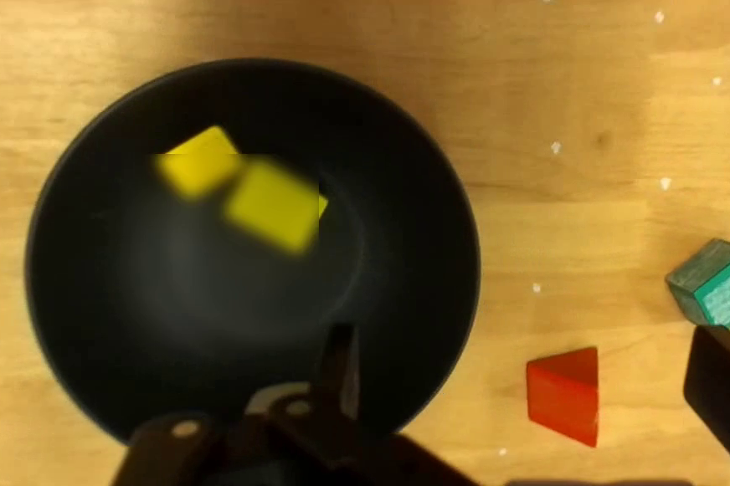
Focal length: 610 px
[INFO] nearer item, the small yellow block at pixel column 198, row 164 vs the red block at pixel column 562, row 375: the small yellow block
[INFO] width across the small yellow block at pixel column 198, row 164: 2cm
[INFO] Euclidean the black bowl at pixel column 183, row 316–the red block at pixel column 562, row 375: 21cm
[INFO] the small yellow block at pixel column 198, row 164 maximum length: 3cm
